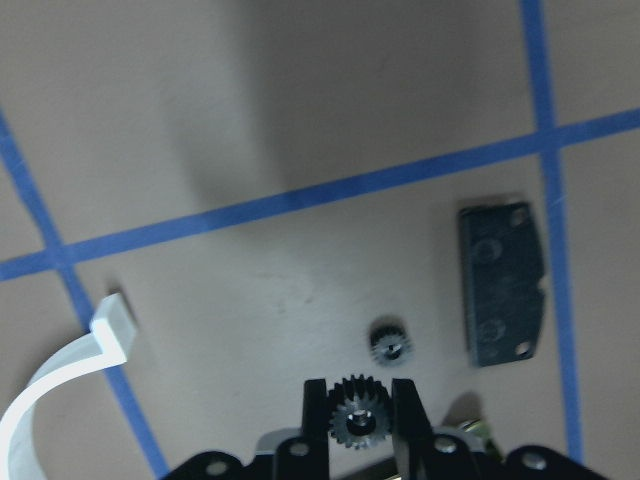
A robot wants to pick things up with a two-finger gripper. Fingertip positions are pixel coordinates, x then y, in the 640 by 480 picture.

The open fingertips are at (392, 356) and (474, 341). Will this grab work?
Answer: No

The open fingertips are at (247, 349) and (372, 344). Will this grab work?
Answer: No

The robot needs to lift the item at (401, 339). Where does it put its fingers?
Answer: [[351, 358], [426, 328]]

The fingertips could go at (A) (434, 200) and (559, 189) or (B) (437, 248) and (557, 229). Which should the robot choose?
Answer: B

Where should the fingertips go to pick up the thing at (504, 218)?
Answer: [[440, 293], [560, 271]]

